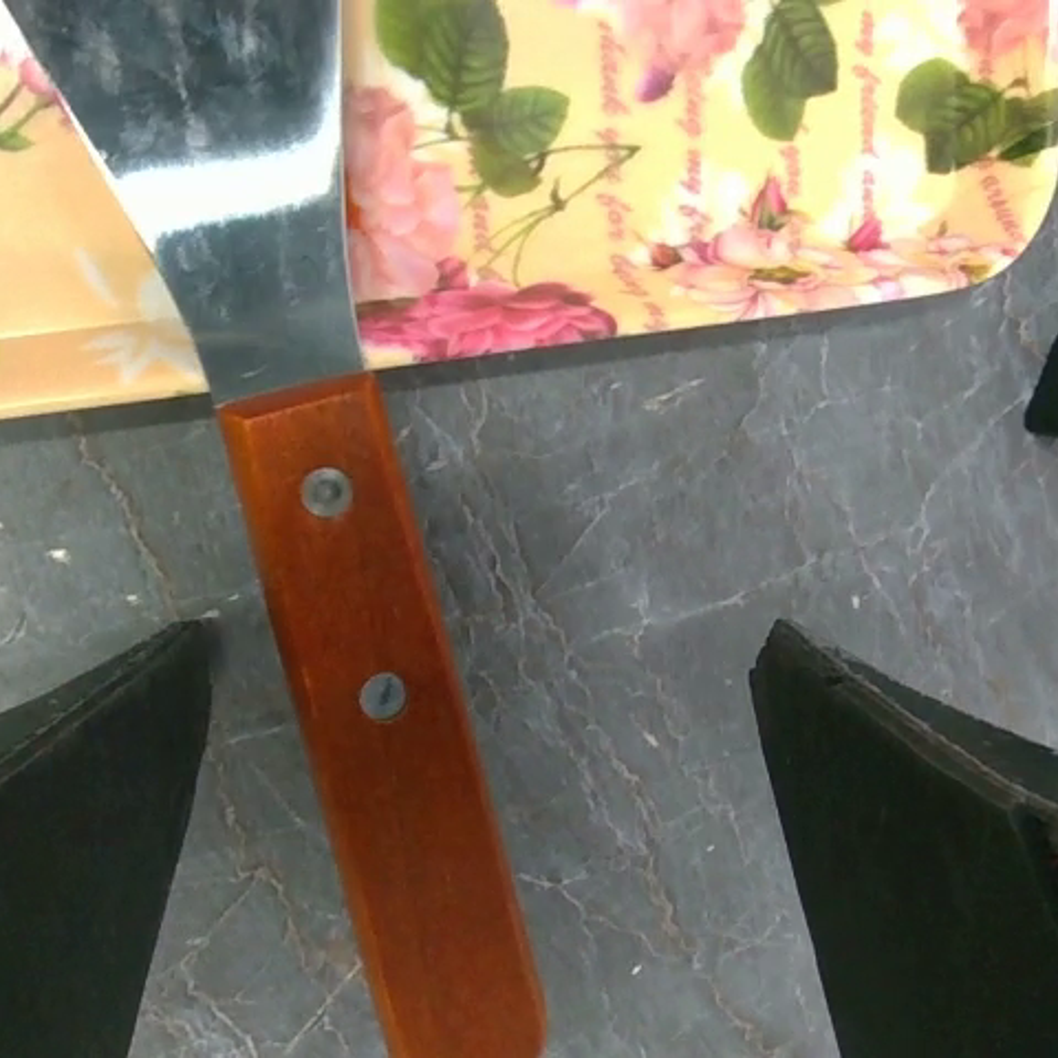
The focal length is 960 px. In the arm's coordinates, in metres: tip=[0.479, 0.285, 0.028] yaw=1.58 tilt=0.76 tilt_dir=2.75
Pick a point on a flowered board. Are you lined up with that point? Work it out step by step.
Flowered board: at (640, 166)
Where the gripper would land if lowered straight down: (444, 608)
Gap right in the picture ≈ 0.033 m
Gap up in the picture ≈ 0.075 m
Picture right, in the arm's axes = (cos(yaw), sin(yaw)) = (cos(1.58), sin(1.58)) = (-0.009, 1.000)
Picture up, in the arm's axes = (-sin(yaw), cos(yaw)) = (-1.000, -0.009)
Move = gap right · picture right + gap up · picture up = 0.033 · (-0.009, 1.000) + 0.075 · (-1.000, -0.009) = (-0.075, 0.032) m
Goal = tip + move = (0.479, 0.285) + (-0.075, 0.032) = (0.404, 0.317) m
Length of the move = √((-0.075)² + 0.032²) = 0.082 m
Lined up (within 0.02 m)? 0.082 ≥ 0.02, so no
